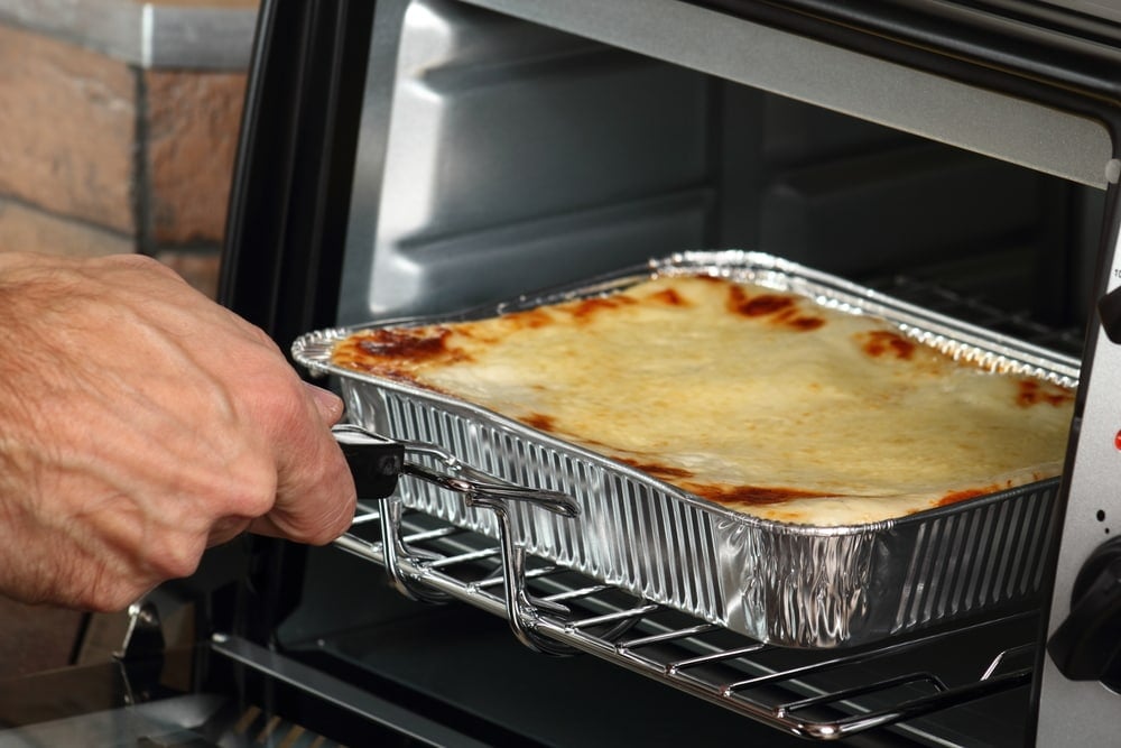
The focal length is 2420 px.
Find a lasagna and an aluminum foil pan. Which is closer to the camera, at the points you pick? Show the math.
Lasagna: pixel (741, 399), depth: about 99.0 cm
Aluminum foil pan: pixel (719, 537), depth: about 84.7 cm
Comparison: 84.7 < 99.0
Closer to the camera: aluminum foil pan
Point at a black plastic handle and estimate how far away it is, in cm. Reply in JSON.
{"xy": [371, 461], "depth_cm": 85.1}
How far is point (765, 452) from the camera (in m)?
0.93
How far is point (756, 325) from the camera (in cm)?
108.4
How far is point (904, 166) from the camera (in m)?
1.27
